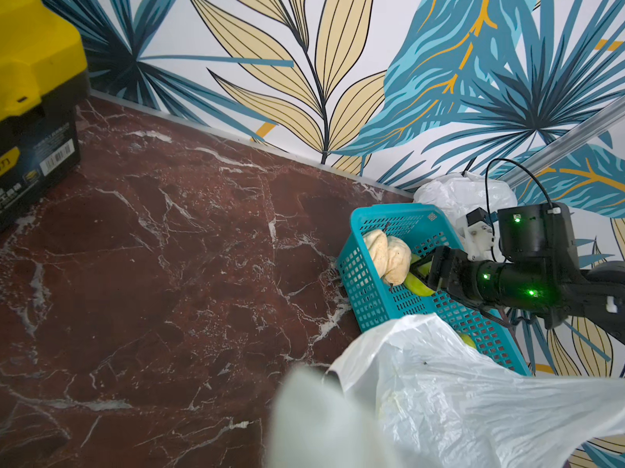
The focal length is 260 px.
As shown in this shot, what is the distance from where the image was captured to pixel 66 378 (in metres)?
0.247

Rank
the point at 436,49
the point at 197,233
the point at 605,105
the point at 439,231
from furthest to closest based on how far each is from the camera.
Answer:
the point at 605,105 → the point at 439,231 → the point at 436,49 → the point at 197,233

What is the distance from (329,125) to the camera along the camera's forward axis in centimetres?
52.1

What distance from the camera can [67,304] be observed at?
0.885 ft

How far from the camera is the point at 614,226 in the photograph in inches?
21.66

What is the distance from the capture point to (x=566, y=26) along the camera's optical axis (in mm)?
421

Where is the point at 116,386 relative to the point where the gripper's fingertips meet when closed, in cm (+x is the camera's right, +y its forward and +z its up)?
(-19.1, 16.5, -8.7)

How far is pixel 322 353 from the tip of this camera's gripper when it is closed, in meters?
0.300

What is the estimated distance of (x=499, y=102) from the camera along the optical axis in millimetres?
531

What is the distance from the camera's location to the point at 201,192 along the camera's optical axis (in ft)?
1.302

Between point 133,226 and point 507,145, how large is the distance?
2.633ft

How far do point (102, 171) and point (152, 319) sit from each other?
0.189m

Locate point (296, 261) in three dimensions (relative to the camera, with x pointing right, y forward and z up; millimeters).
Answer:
(-24, 424, -41)

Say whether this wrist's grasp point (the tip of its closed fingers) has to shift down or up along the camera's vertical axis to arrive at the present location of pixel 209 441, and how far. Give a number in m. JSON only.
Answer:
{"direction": "down", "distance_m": 0.149}

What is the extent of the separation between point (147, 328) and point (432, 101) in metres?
0.578

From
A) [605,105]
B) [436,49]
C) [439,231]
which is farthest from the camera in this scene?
[605,105]

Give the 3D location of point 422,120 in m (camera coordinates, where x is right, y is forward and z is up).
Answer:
(0.232, 0.541, 0.224)

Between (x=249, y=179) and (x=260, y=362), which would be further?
(x=249, y=179)

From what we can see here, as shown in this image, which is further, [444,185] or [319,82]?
[444,185]

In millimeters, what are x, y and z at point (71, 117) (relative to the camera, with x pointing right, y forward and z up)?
(-245, 278, 112)

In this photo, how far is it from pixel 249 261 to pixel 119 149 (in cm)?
22.3

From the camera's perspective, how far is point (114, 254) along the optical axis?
0.308m

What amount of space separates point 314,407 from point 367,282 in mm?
262

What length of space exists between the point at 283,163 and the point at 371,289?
11.14 inches

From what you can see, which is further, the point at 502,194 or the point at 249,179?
the point at 502,194

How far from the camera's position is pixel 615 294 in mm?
247

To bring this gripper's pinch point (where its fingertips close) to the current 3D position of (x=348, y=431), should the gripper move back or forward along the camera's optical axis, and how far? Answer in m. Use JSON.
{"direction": "back", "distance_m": 0.029}
